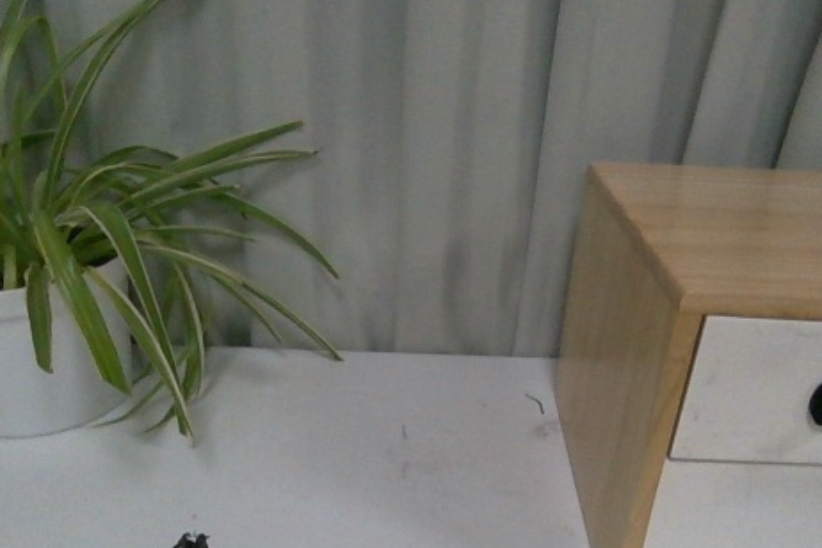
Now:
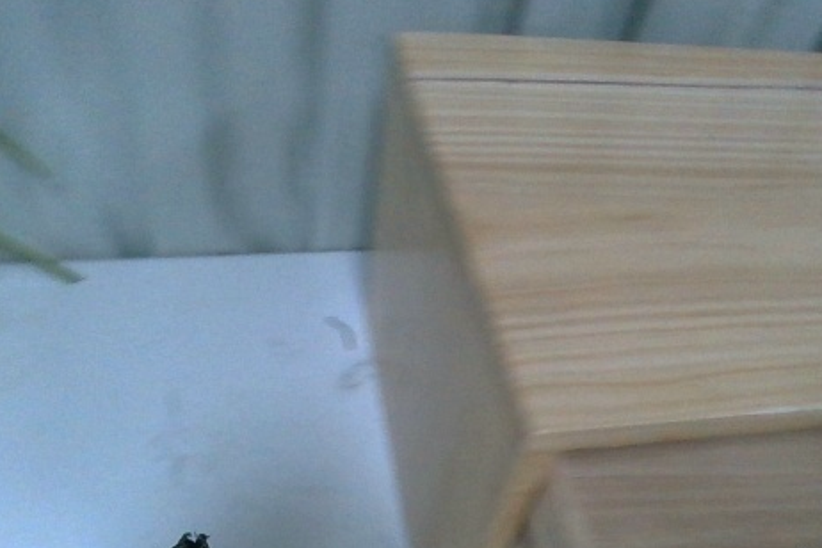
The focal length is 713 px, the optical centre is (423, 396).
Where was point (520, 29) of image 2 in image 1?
[682, 163]
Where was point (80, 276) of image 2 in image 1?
[342, 358]
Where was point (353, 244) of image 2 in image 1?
[546, 352]
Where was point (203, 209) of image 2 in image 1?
[437, 312]
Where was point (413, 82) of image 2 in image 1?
[601, 177]
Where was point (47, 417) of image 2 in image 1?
[313, 431]
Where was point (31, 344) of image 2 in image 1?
[306, 391]
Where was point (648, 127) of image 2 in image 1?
[776, 202]
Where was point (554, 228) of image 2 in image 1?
[700, 230]
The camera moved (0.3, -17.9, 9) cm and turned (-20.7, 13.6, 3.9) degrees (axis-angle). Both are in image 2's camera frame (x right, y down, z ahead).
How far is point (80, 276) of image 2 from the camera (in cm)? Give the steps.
Match in image 1: (342, 358)
Lens distortion: small
Without the rotation = (342, 358) rotated by (20.7, -13.6, -3.9) degrees = (131, 83)
Disparity in y = 83 − 276 = -193 px
Pixels from centre = 83 − 396 = -313 px
Depth = (focal length × move down − pixels from centre × move ahead) ÷ disparity = (713 × (-17.9) − (-313) × 9) ÷ (-193) = (-12762.7 − (-2817)) ÷ (-193) = -9945.7 ÷ (-193) = 51.5 cm
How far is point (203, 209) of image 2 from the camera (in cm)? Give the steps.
Match in image 1: (437, 312)
Lens distortion: small
Without the rotation = (437, 312) rotated by (20.7, -13.6, -3.9) degrees = (238, 24)
Disparity in y = 24 − 209 = -185 px
Pixels from centre = 24 − 396 = -372 px
Depth = (focal length × move down − pixels from centre × move ahead) ÷ disparity = (713 × (-17.9) − (-372) × 9) ÷ (-185) = (-12762.7 − (-3348)) ÷ (-185) = -9414.7 ÷ (-185) = 50.9 cm
